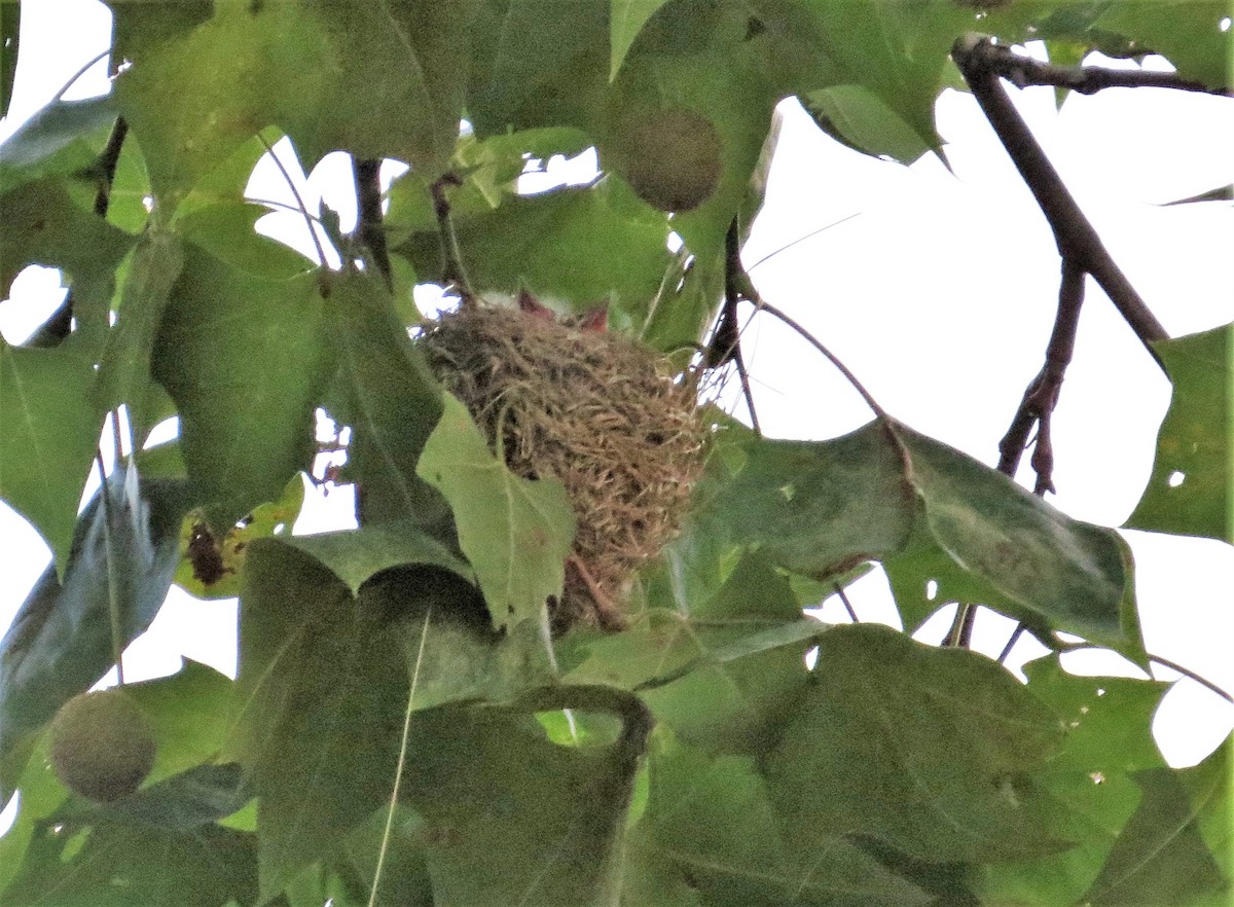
Q: How far does the camera sit from the sycamore seed ball at pixel (101, 746)?
A: around 49.8 cm
Q: Determine the distance from pixel (643, 473) to the green leaf at pixel (912, 751).
A: around 12.2 cm
Q: Checking: how far is the hanging woven nest at pixel (580, 437) from the sycamore seed ball at pixel (101, 746)?
A: around 15.3 cm
Q: Looking at this photo, what's the depth of the hanging woven nest at pixel (580, 437)?
A: around 56.6 cm
Q: Estimate the true distance between pixel (830, 689) and pixel (987, 731).
A: around 3.8 cm
Q: Checking: how far is the green leaf at pixel (912, 751) from my camera right now?
A: around 49.3 cm
